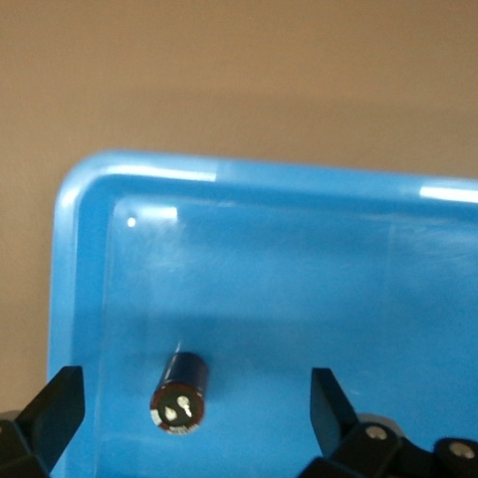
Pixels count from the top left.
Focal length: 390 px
### Sideways move to line up with the blue tray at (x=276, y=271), please.
[a] right 45 mm
[b] left 45 mm
a

### Sideways move to line up with the tiny black cylindrical capacitor, please.
left 13 mm

### In the eye-in-hand camera, how far vertically is the blue tray from the gripper's approach line?
[a] up 37 mm
[b] down 37 mm
a

### how far ahead along the gripper direction is the blue tray
[a] 84 mm
[b] 41 mm
a

### Give the depth of the tiny black cylindrical capacitor relative to the camera.
[a] 107 mm
[b] 201 mm
b

